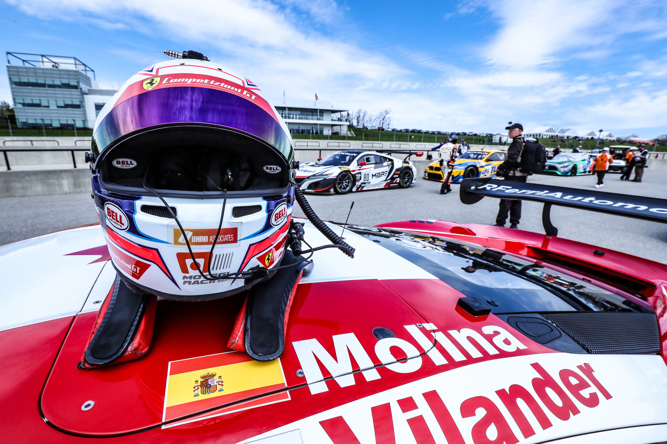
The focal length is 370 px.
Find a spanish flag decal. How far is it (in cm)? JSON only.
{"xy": [221, 384], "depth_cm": 40.8}
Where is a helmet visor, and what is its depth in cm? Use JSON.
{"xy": [191, 112], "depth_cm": 44.7}
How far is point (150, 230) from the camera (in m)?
0.419
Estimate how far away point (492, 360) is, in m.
0.478
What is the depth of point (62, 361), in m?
0.418
